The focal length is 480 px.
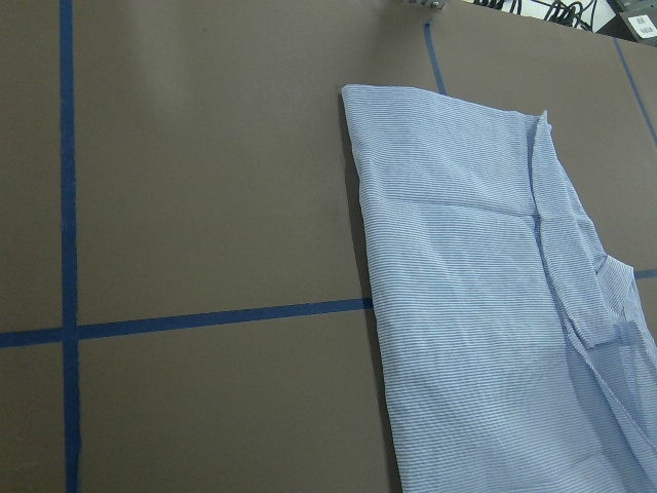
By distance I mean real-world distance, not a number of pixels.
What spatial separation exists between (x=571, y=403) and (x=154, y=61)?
51.8 centimetres

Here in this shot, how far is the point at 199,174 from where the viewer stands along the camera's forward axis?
408mm

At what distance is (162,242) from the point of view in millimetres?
376

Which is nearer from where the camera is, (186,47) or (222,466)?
(222,466)

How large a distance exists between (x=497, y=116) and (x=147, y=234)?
436mm

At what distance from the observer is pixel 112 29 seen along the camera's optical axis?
42.4cm

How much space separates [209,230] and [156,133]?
9.7 centimetres

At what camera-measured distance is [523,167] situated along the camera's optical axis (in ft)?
1.881

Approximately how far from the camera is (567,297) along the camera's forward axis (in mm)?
525

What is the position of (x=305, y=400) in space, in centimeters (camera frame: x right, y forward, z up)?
(-1.9, 37.8, -11.9)

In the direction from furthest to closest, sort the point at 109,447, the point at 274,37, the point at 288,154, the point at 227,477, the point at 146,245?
the point at 274,37 → the point at 288,154 → the point at 146,245 → the point at 227,477 → the point at 109,447

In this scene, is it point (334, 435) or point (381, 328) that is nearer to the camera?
point (334, 435)

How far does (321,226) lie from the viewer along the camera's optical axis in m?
0.438

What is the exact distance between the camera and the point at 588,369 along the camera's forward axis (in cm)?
50.4

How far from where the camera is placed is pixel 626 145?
0.688m

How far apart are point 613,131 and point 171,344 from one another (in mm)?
668

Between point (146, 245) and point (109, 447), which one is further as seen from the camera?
point (146, 245)

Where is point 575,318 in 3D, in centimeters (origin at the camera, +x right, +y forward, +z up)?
(26.9, 52.1, -7.6)

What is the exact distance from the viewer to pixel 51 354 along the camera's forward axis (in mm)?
321

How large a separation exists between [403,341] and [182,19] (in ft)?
1.210

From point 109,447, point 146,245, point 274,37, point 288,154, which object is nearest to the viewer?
point 109,447

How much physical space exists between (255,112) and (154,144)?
10.1cm

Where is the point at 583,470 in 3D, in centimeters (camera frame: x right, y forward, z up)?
(24.5, 45.7, -21.3)
